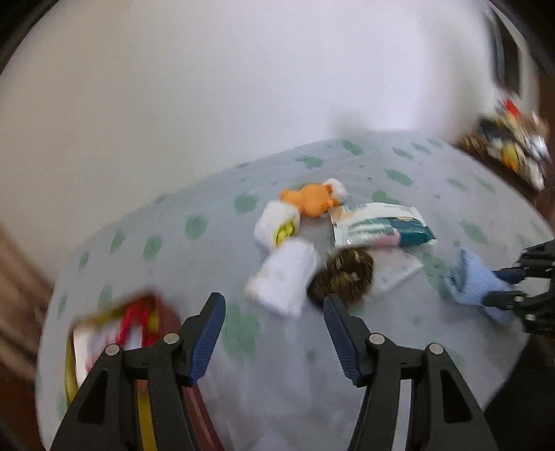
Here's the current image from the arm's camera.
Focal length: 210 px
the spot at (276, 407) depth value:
15.0 centimetres
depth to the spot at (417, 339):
16.4 centimetres
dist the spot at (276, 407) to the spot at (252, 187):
37.2 centimetres
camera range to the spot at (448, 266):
21.1 centimetres
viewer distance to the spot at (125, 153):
35.2 centimetres
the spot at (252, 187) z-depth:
41.6 centimetres
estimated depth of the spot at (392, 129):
52.6 centimetres
